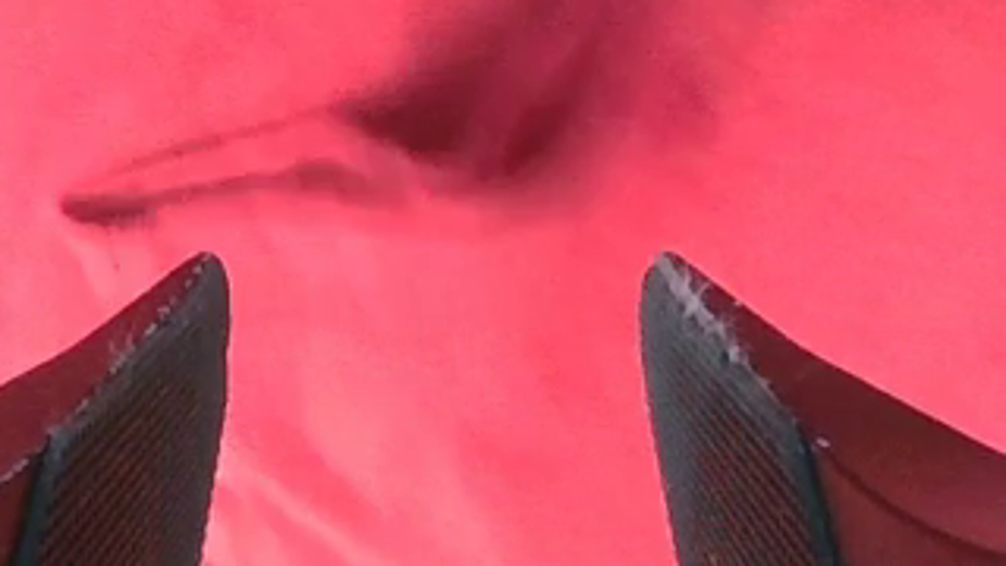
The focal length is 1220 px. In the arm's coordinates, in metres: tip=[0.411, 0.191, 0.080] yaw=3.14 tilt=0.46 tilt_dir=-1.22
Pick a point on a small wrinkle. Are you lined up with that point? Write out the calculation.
Small wrinkle: pixel (495, 108)
Where the gripper would land: (497, 100)
Offset right in the picture ≈ 0.000 m
Offset up in the picture ≈ -0.002 m
Picture right, in the arm's axes = (cos(yaw), sin(yaw)) = (cos(3.14), sin(3.14)) = (-1.000, 0.002)
Picture up, in the arm's axes = (-sin(yaw), cos(yaw)) = (-0.002, -1.000)
Move = offset right × picture right + offset up × picture up = 0.000 × (-1.000, 0.002) + (-0.002) × (-0.002, -1.000) = (0.000, 0.002) m
Target = tip + move = (0.411, 0.191) + (0.000, 0.002) = (0.411, 0.193) m
Length of the move = √(0.000² + 0.002²) = 0.002 m
Lined up (within 0.02 m)? 0.002 < 0.02, so yes
